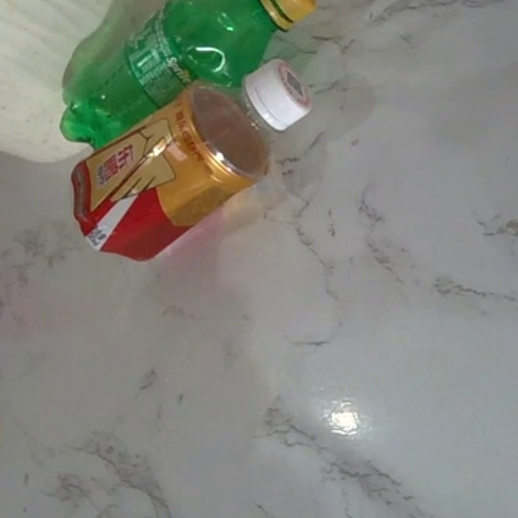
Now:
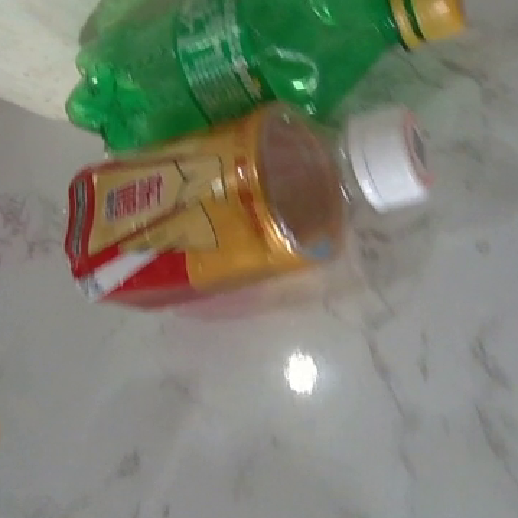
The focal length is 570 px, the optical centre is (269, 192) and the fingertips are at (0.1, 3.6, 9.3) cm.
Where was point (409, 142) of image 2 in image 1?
[284, 78]
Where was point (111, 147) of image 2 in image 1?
[96, 147]
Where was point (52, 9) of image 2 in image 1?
[40, 64]
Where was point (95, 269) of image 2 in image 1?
[97, 222]
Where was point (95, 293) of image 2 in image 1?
[100, 240]
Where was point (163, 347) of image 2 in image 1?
[160, 289]
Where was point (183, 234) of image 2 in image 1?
[152, 175]
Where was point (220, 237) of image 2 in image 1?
[176, 170]
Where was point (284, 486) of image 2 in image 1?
[257, 344]
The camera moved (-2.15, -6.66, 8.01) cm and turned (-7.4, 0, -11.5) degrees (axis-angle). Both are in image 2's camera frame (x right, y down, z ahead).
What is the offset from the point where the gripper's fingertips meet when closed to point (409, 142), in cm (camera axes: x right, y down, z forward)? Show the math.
Match in image 1: (284, 78)
Lens distortion: small
Corrected for the turn = (284, 78) rotated by (7.4, 0, 11.5) degrees = (315, 5)
Disparity in y = 5 − 142 = -137 px
Pixels from centre = 5 − 192 = -187 px
Depth = (focal length × move down − pixels from centre × move ahead) / disparity = (570 × (-6.66) − (-187) × 8.01) / (-137) = (-3796.2 − (-1497.87)) / (-137) = -2298.33 / (-137) = 16.8 cm
Right of the camera = (x − centre x) × depth / focal length = (409 − 269) × 16.8 / 570 = 4.1 cm
Down from the camera = (y − centre y) × depth / focal length = (142 − 192) × 16.8 / 570 = -1.5 cm
Offset = (right, down, depth) − fingertips = (4.1, -1.5, 16.8) − (0.1, 3.6, 9.3) = (4.0, -5.1, 7.5) cm
Would the fingertips close on that exact spot? no
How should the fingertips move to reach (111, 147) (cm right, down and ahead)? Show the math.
Match in image 1: (96, 147)
Lens distortion: small
Corrected for the turn = (96, 147) rotated by (7.4, 0, 11.5) degrees = (112, 38)
Disparity in y = 38 − 147 = -109 px
Pixels from centre = 38 − 192 = -154 px
Depth = (focal length × move down − pixels from centre × move ahead) / disparity = (570 × (-6.66) − (-154) × 8.01) / (-109) = (-3796.2 − (-1233.54)) / (-109) = -2562.66 / (-109) = 23.5 cm
Right of the camera = (x − centre x) × depth / focal length = (111 − 269) × 23.5 / 570 = -6.5 cm
Down from the camera = (y − centre y) × depth / focal length = (147 − 192) × 23.5 / 570 = -1.9 cm
Offset = (right, down, depth) − fingertips = (-6.5, -1.9, 23.5) − (0.1, 3.6, 9.3) = (-6.6, -5.5, 14.2) cm
Would the fingertips close on that exact spot? no
